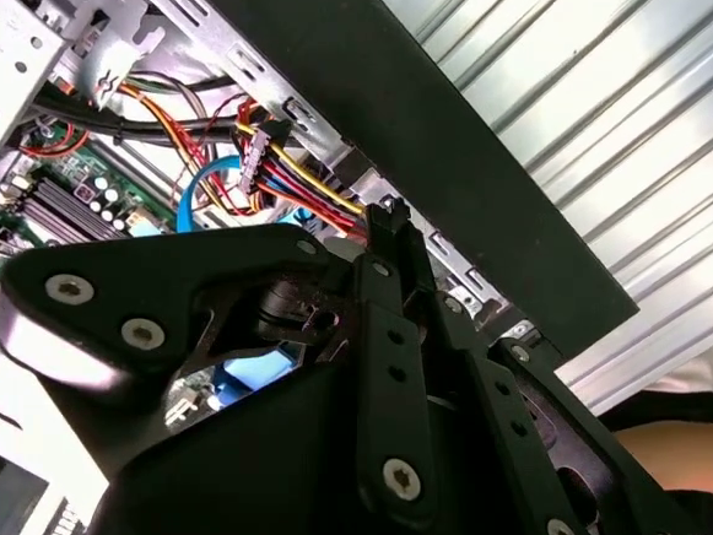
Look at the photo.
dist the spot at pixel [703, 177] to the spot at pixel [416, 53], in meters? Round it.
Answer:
0.31 m.
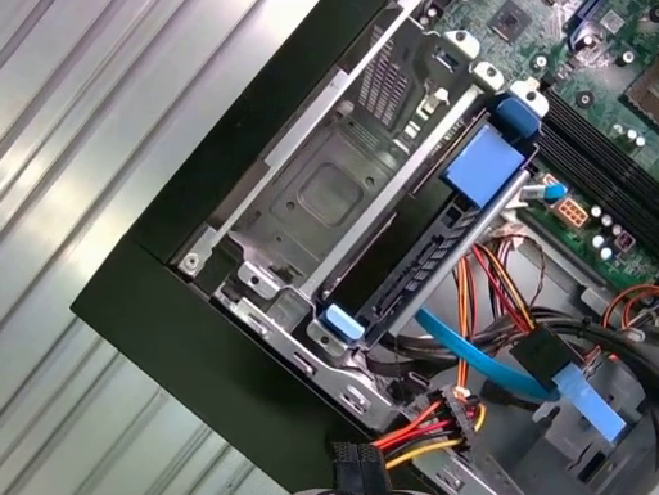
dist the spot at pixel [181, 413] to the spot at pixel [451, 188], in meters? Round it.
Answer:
0.26 m.
